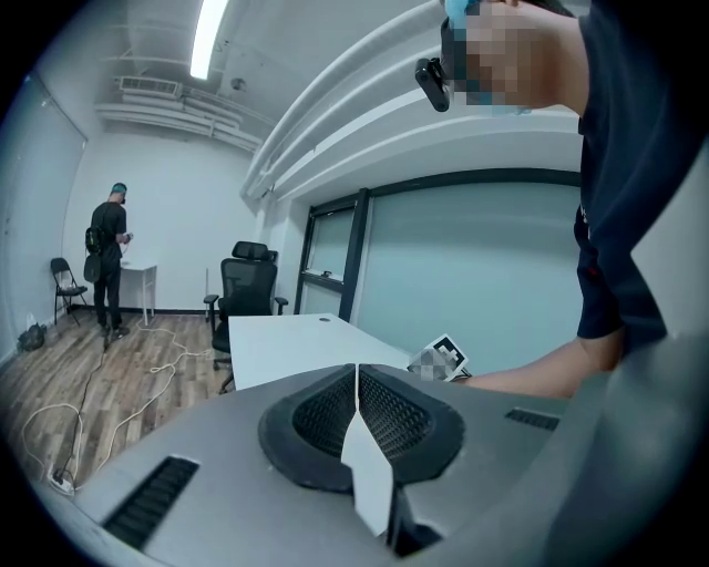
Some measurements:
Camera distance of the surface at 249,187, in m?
The depth is 2.006 m.
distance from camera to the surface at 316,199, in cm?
I'd estimate 182.7 cm.
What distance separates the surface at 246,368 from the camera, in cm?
It's roughly 40.6 cm from the lens.
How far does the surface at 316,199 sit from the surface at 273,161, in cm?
Roughly 143.0 cm.
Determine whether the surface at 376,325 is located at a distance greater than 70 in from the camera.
nope
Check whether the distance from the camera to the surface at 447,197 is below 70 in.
yep
